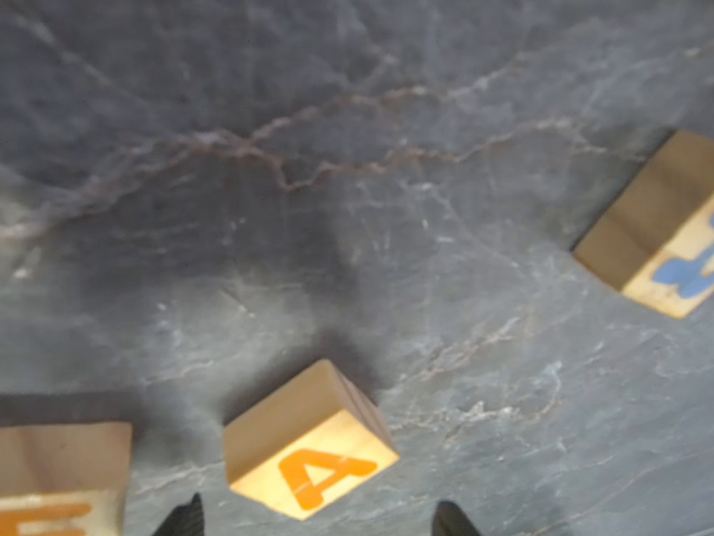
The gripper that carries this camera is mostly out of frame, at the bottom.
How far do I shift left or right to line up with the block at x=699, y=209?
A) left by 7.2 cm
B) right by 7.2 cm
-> B) right by 7.2 cm
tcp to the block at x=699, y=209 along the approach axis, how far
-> 1.3 cm
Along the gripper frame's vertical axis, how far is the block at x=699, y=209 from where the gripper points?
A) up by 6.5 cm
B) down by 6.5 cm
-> A) up by 6.5 cm
